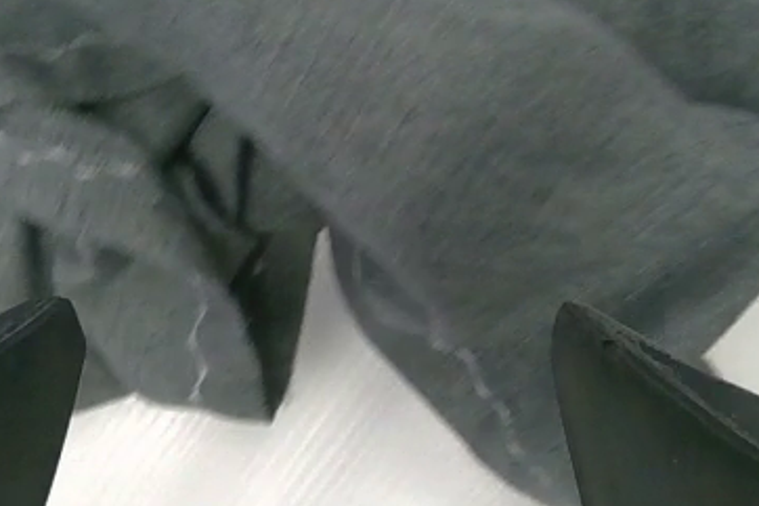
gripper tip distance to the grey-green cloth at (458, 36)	8.5 cm
